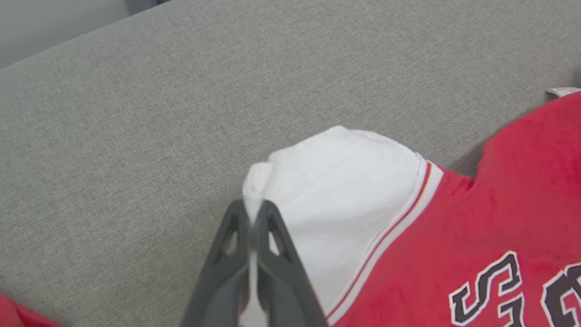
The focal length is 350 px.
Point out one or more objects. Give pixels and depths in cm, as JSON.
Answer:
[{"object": "grey bench", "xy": [59, 154], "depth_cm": 23.7}, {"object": "garment", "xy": [550, 211], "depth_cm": 26.7}]

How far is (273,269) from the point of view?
7.5 cm

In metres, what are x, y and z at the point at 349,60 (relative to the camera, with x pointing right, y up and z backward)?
(0.050, 0.087, -0.304)

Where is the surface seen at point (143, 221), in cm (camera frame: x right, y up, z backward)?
(-9.9, -3.9, -22.4)

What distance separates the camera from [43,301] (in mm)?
195

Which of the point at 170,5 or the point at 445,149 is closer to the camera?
the point at 445,149

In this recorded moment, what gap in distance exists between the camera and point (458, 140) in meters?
0.287

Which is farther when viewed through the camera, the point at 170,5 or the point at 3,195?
the point at 170,5

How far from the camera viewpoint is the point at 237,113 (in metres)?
0.268

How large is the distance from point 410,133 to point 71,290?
266 mm

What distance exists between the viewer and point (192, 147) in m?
0.251

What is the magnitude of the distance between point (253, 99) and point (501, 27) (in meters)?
0.252

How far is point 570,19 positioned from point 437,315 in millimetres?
345

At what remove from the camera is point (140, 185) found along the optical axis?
23.4 cm

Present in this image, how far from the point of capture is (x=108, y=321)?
0.645ft

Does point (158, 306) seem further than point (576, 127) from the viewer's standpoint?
No

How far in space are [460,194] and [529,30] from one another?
0.213 metres

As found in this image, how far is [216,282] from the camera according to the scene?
0.070 m
